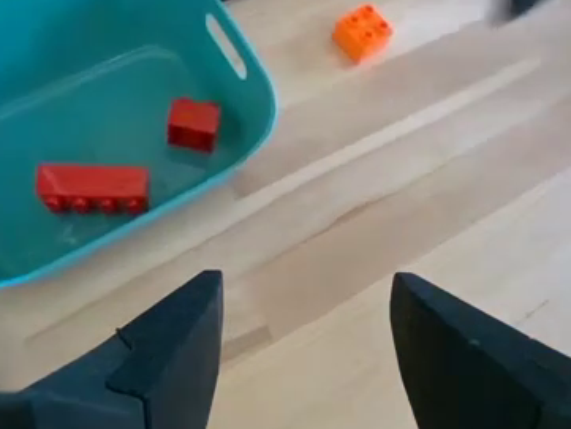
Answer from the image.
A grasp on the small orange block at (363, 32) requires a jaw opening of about 3.7 cm.
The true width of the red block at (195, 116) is 3.1 cm.
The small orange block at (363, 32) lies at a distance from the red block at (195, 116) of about 15.1 cm.
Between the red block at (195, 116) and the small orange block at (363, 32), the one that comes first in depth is the red block.
